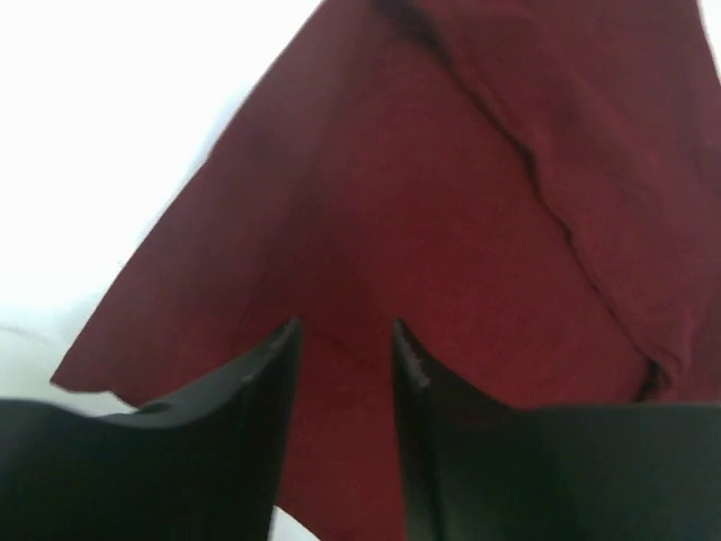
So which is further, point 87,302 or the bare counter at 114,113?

point 87,302

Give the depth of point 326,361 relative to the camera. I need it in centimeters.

approx. 24.2 cm

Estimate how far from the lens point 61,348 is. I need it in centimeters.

approx. 20.4 cm

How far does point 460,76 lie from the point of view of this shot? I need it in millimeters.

approx. 201 mm

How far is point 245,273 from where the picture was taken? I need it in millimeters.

approx. 208 mm

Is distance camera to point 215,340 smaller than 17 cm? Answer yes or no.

no

